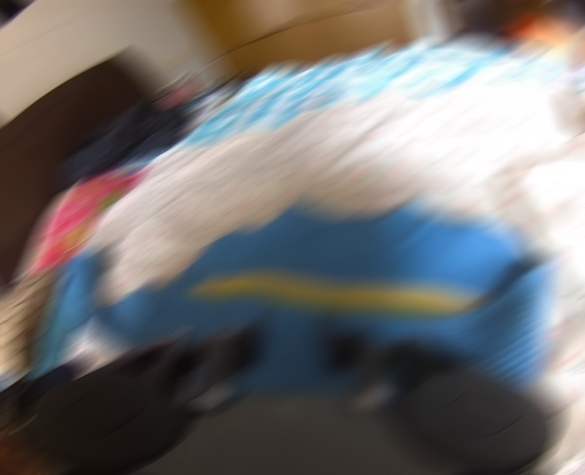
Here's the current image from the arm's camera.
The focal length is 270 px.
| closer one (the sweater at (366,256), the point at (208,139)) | The sweater at (366,256) |
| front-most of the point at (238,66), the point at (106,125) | The point at (106,125) |
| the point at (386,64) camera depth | 61.8 centimeters |
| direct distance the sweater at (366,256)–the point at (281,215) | 10.4 centimeters |
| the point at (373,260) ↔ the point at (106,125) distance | 112.1 centimeters |
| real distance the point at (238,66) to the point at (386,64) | 182.4 centimeters |
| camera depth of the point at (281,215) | 28.5 centimeters |
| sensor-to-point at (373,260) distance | 22.0 centimeters |
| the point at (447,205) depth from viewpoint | 23.3 centimeters |
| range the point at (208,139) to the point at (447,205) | 64.6 centimeters |
